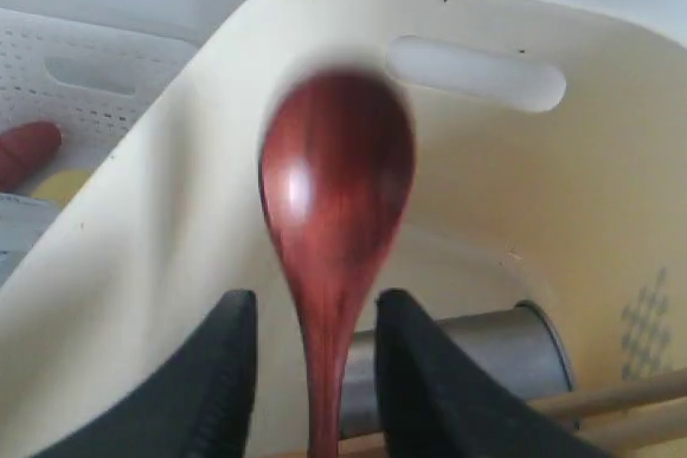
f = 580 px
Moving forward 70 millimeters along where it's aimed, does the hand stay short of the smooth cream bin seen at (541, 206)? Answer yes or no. Yes.
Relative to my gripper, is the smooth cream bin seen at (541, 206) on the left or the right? Right.
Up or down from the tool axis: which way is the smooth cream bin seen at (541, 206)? Down.
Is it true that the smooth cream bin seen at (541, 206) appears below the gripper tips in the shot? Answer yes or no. No.
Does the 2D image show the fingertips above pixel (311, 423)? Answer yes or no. Yes.
